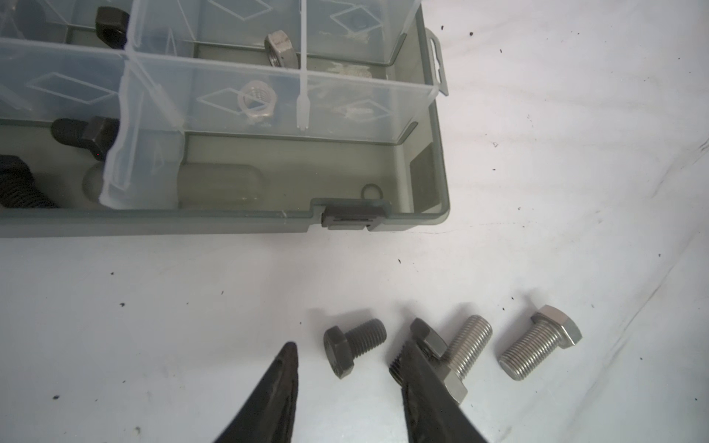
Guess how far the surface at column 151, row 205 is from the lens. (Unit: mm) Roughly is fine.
119 millimetres
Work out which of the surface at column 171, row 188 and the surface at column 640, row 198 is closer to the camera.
the surface at column 171, row 188
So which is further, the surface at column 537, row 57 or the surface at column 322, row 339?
the surface at column 537, row 57
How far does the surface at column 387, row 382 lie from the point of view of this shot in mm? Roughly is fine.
150 millimetres
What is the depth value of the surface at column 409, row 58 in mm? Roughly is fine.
169 millimetres
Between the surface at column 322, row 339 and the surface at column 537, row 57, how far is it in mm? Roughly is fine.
309 millimetres
